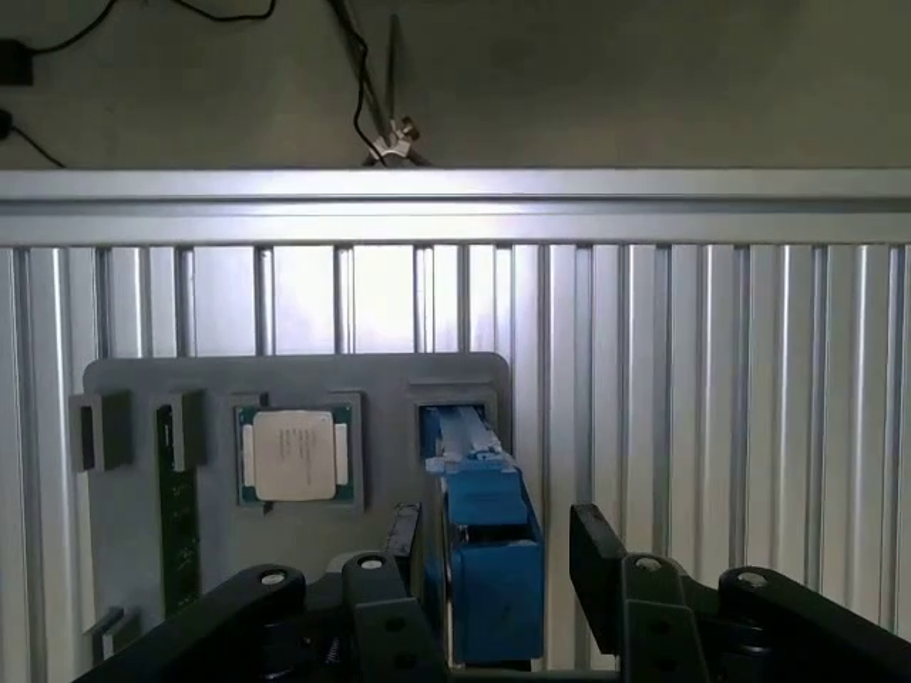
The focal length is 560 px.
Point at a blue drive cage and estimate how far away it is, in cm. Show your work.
Position in the image: (494, 541)
Opposite edges: (448, 537), (537, 524)
Size in the image = √((537 − 448)² + (537 − 524)²) = 90 px
Actual size ≈ 2.0 cm
Depth = focal length × actual size ÷ size in the image = 560 × 2.0 ÷ 90 = 12.4 cm
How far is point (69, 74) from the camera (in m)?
1.072
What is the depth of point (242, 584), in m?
0.096
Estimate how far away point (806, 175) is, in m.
0.277
